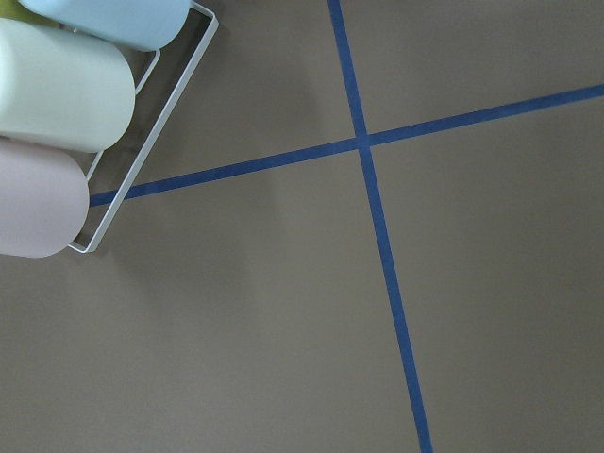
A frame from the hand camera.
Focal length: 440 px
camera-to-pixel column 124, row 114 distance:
29.6 cm
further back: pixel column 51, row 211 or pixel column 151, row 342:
Pixel column 151, row 342
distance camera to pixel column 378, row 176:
38.4 cm
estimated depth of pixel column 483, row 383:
38.1 cm
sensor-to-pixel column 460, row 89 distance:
38.1 cm
